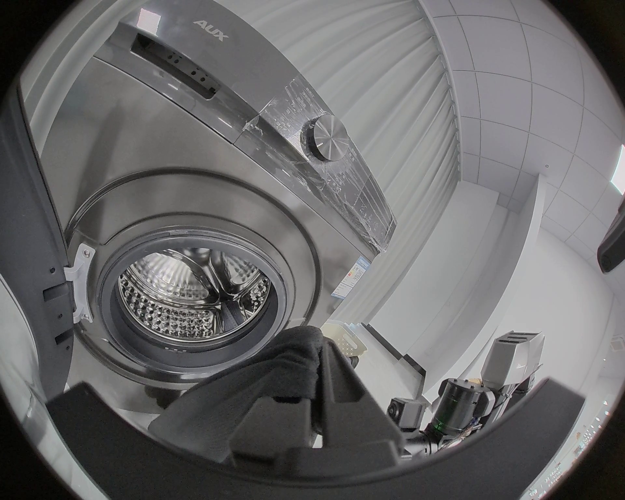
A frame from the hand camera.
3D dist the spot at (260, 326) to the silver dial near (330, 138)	0.375m.
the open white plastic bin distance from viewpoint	Not in the image.
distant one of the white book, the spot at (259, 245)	White book not found.
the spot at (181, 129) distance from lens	0.113m.
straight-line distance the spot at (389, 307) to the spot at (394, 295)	0.185m.
